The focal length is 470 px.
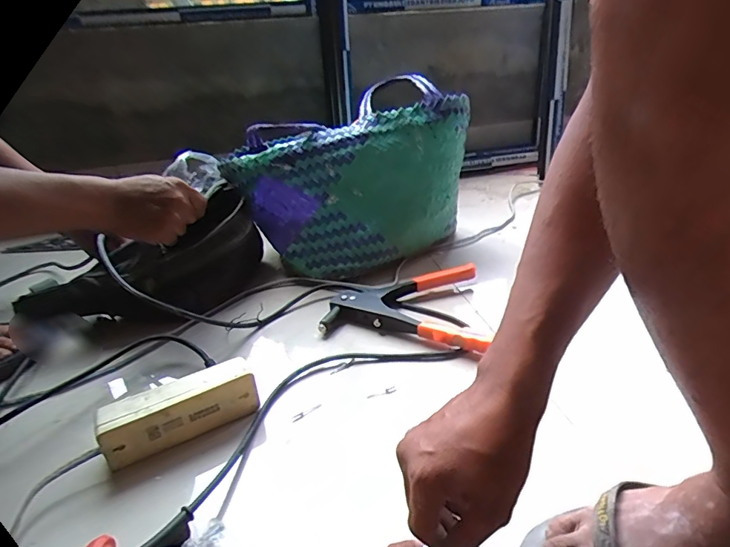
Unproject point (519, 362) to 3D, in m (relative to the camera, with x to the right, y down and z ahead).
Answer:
(0.108, 0.062, 0.326)

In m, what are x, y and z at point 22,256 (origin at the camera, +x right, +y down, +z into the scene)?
(-0.738, -0.036, 1.004)

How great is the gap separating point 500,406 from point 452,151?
575 millimetres

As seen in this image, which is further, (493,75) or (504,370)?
(493,75)

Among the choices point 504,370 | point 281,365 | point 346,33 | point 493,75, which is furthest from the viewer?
point 493,75

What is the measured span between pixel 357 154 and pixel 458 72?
0.671 metres

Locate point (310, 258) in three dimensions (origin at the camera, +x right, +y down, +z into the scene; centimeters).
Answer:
(-9.0, -2.5, 77.0)

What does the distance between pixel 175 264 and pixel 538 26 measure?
1.172m

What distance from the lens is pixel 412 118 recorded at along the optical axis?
780 millimetres

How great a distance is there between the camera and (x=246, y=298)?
755 mm

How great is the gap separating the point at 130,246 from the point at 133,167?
2.111 ft

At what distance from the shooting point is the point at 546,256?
1.108 feet

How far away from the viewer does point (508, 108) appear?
1333 mm

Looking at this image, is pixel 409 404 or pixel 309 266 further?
pixel 309 266

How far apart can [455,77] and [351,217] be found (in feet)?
2.361

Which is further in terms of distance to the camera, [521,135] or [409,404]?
[521,135]

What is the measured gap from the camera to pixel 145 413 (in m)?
0.468

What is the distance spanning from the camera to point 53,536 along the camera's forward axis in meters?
0.424

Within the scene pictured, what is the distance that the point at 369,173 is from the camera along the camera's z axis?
77.2 cm

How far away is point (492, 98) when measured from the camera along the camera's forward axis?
1.313m

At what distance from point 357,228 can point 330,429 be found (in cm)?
35.1

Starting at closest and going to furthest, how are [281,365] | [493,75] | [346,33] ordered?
[281,365], [346,33], [493,75]

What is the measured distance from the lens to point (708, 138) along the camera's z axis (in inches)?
7.30
